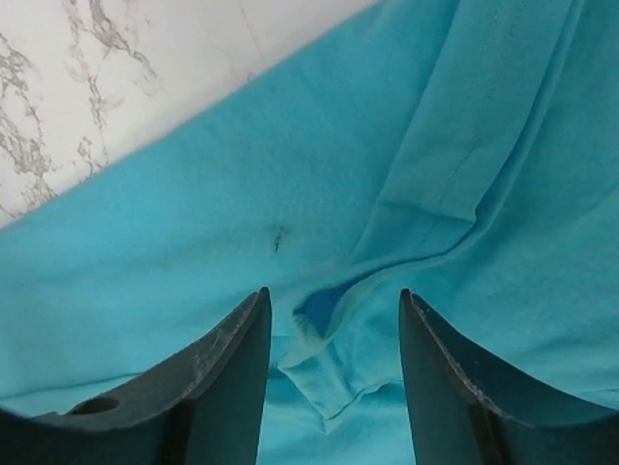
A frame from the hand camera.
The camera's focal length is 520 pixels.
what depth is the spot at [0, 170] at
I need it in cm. ~31.3 cm.
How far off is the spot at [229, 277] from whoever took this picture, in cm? ~23.8 cm.
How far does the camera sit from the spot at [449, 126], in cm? ~16.6 cm.
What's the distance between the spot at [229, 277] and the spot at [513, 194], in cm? ~13.1 cm.
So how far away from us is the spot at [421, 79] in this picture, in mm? ~169 mm.
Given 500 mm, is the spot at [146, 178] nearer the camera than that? Yes.
